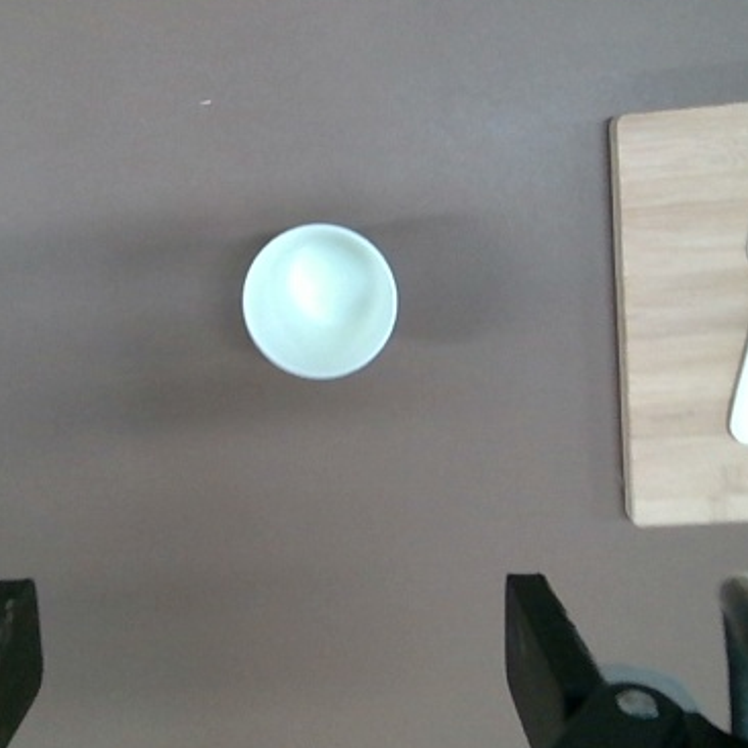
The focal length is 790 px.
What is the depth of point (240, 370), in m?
0.483
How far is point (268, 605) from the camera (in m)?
0.503
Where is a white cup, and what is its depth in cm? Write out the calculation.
Position in the image: (321, 287)
Opposite edges: (265, 247), (375, 357)
Size in the image = sqrt((375 - 265)**2 + (357 - 247)**2) = 156 px
Real size ~ 8.1 cm
Distance = focal length * real size / size in the image = 790 * 8.1 / 156 = 41.0 cm
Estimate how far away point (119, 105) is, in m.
0.466
